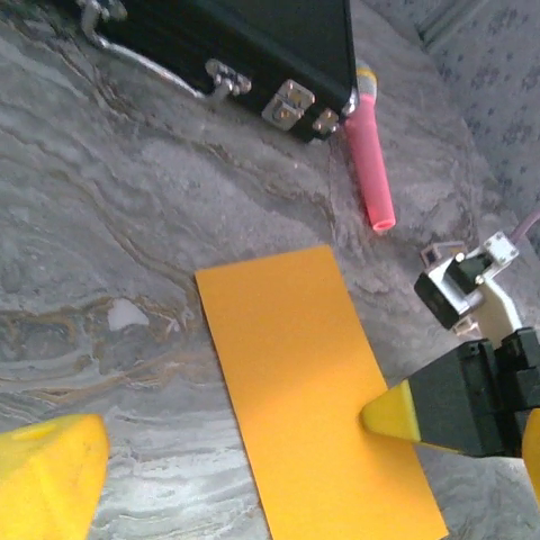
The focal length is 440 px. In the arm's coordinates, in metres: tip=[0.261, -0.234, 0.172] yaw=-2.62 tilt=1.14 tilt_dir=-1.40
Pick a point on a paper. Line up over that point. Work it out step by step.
Paper: pixel (303, 374)
Where the gripper would land: (105, 498)
Error right in the image ≈ 0.100 m
Error up in the image ≈ 0.076 m
Image right, in the arm's axes = (cos(yaw), sin(yaw)) = (cos(-2.62), sin(-2.62)) = (-0.867, -0.498)
Image up, in the arm's axes = (-sin(yaw), cos(yaw)) = (0.498, -0.867)
Move = error right · image right + error up · image up = 0.100 · (-0.867, -0.498) + 0.076 · (0.498, -0.867) = (-0.049, -0.116) m
Goal = tip + move = (0.261, -0.234) + (-0.049, -0.116) = (0.212, -0.350) m
Distance to move = √((-0.049)² + (-0.116)²) = 0.126 m
Lined up before moving (within 0.02 m)? 0.126 ≥ 0.02, so no
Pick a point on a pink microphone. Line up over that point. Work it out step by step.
Pink microphone: pixel (360, 126)
Where the gripper would land: (105, 498)
Error right in the image ≈ 0.147 m
Error up in the image ≈ 0.325 m
Image right, in the arm's axes = (cos(yaw), sin(yaw)) = (cos(-2.62), sin(-2.62)) = (-0.867, -0.498)
Image up, in the arm's axes = (-sin(yaw), cos(yaw)) = (0.498, -0.867)
Move = error right · image right + error up · image up = 0.147 · (-0.867, -0.498) + 0.325 · (0.498, -0.867) = (0.034, -0.355) m
Goal = tip + move = (0.261, -0.234) + (0.034, -0.355) = (0.295, -0.589) m
Distance to move = √(0.034² + (-0.355)²) = 0.357 m
Lined up before moving (within 0.02 m)? 0.357 ≥ 0.02, so no
